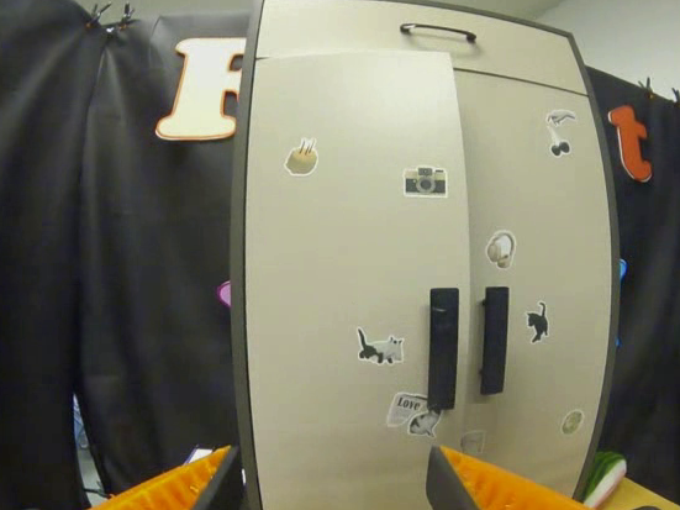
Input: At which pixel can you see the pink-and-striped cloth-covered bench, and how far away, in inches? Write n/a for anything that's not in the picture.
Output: n/a
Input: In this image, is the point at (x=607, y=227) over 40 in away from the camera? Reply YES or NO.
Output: NO
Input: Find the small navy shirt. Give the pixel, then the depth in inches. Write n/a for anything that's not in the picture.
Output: n/a
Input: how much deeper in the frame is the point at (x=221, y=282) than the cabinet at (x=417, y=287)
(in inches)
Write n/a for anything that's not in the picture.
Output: Roughly 16.4 in.
